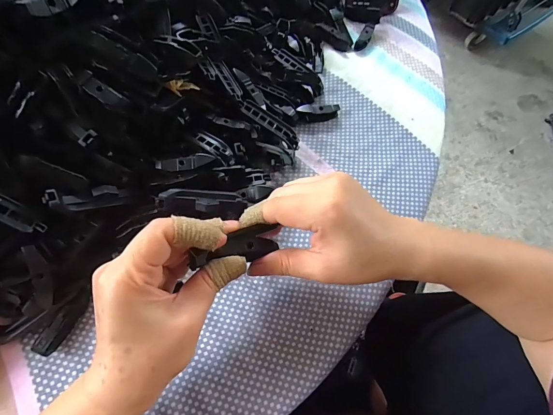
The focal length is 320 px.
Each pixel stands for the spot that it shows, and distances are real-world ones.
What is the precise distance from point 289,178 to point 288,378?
184mm

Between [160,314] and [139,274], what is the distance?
0.03m

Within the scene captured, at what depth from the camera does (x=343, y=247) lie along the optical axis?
205 millimetres

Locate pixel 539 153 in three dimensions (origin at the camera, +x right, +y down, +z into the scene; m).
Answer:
(1.149, -0.238, 1.408)

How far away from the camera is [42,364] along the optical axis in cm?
24.8

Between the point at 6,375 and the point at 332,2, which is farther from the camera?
the point at 332,2

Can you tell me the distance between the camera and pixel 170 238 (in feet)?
0.59

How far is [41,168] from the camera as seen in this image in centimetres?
24.8

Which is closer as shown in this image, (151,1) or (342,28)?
(151,1)

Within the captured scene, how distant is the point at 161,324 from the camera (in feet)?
0.58

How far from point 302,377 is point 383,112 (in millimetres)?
297

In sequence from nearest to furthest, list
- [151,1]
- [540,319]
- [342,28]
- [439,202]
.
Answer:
[540,319] < [151,1] < [342,28] < [439,202]

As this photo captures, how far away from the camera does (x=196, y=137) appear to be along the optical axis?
1.022 feet

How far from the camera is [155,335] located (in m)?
0.17

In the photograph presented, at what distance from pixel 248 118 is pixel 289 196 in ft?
0.44

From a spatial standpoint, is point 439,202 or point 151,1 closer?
point 151,1

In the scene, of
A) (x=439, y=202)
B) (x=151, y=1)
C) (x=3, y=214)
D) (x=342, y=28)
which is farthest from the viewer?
(x=439, y=202)

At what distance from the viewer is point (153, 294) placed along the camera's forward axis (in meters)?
0.18

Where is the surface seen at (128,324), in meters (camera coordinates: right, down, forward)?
(-0.078, 0.062, 0.170)

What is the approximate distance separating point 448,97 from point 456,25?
0.42m

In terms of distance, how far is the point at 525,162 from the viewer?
137.9 centimetres

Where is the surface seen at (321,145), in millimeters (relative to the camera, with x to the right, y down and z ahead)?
(50, -69, 358)

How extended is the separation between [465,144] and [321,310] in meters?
1.45
